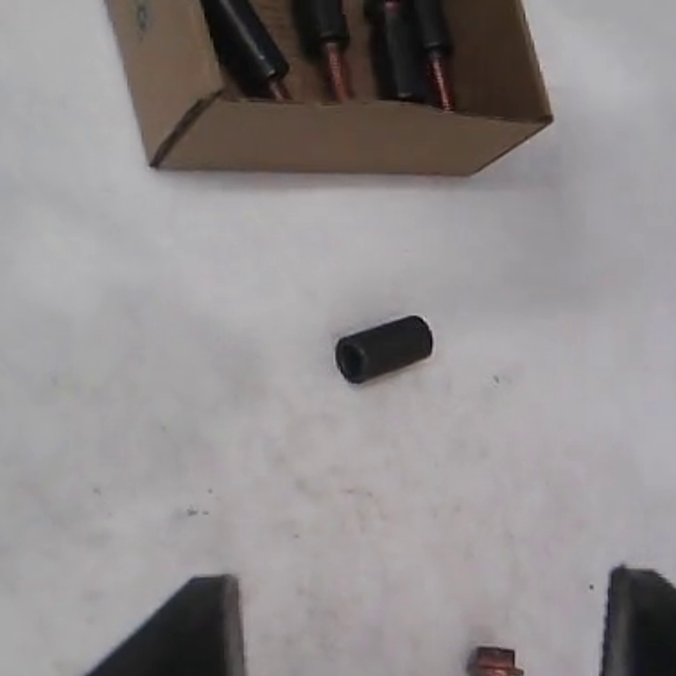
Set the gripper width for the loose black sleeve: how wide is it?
0.016 m.
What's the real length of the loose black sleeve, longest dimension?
0.037 m.
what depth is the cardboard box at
0.300 m.
